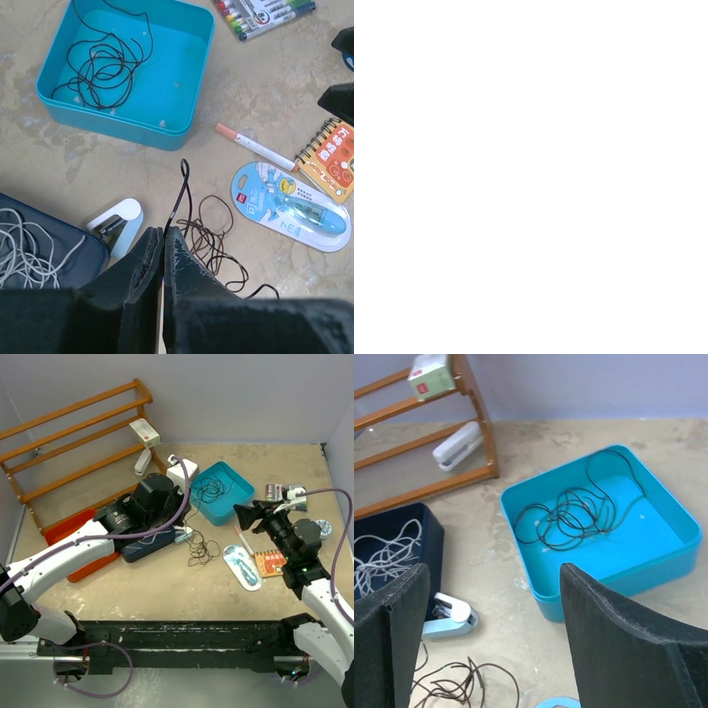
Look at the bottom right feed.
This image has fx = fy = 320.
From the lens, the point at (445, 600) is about 15.4 inches away.
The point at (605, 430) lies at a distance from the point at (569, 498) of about 6.5 inches.
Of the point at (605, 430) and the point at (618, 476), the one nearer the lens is the point at (618, 476).
